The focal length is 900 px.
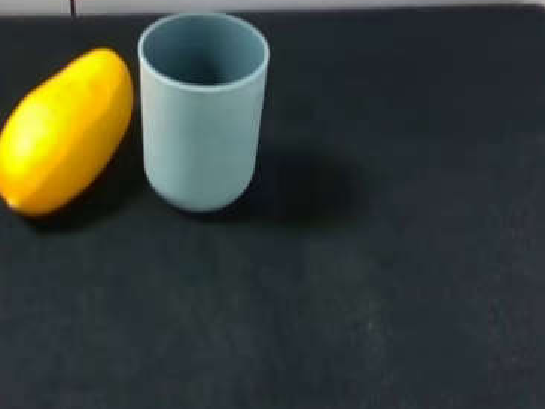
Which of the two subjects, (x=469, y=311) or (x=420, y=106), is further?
(x=420, y=106)

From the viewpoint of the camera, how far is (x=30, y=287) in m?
0.491

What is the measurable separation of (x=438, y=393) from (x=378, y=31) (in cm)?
31.9

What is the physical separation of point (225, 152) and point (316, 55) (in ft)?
0.627

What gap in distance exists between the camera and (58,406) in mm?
443

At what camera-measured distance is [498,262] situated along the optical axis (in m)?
0.542

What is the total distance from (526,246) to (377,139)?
118 mm

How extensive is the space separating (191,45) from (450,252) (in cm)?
19.4

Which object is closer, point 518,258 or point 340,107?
point 518,258

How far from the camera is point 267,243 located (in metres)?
0.532

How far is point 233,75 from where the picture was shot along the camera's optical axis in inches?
21.04

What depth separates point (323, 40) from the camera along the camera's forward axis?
26.85 inches

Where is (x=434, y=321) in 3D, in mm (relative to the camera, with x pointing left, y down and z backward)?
(-87, 64, -506)

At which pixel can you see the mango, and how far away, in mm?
[66,130], 509 mm

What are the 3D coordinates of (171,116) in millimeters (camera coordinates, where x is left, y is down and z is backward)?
(54, -47, -483)

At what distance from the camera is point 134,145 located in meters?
0.580

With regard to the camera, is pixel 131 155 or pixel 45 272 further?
pixel 131 155

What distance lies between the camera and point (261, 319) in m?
0.493

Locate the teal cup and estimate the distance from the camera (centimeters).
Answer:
(203, 112), 47.6 centimeters
